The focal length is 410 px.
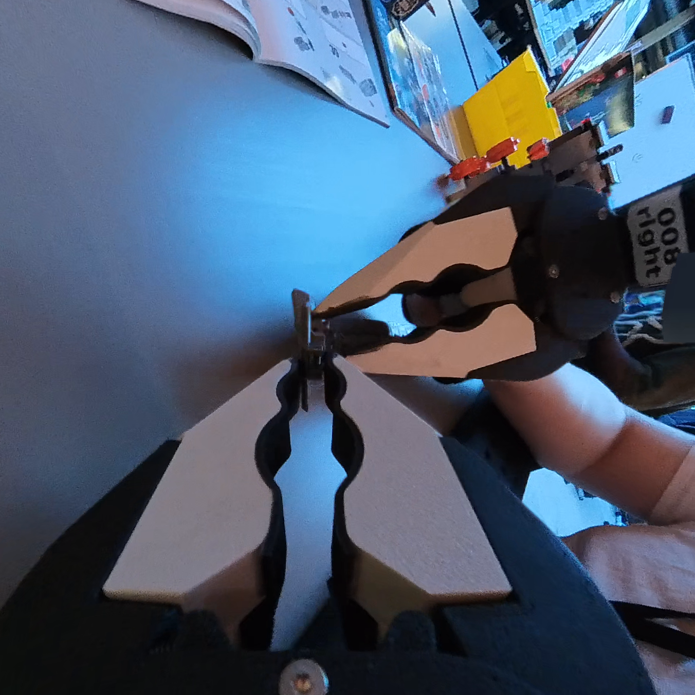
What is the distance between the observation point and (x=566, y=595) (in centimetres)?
6.2

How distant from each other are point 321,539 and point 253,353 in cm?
9.3

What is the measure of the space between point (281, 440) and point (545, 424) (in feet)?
1.200

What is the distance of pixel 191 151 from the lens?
19.4cm

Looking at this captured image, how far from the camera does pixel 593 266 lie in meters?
0.217

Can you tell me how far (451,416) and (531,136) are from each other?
513mm

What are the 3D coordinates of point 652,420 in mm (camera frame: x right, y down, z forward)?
(306, 81, 439)

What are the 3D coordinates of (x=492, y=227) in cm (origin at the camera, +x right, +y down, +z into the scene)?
(6.2, -5.0, 19.7)

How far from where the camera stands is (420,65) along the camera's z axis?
0.561 metres

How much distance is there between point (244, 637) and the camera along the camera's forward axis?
136mm

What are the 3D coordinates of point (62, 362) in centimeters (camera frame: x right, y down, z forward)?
(-8.7, 0.6, 12.0)

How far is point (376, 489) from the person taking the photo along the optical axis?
0.080 meters

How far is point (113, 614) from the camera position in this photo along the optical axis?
5.4 cm

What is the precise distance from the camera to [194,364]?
159 millimetres

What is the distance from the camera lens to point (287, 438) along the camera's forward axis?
10.4 cm

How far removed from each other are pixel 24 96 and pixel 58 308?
7.2 cm
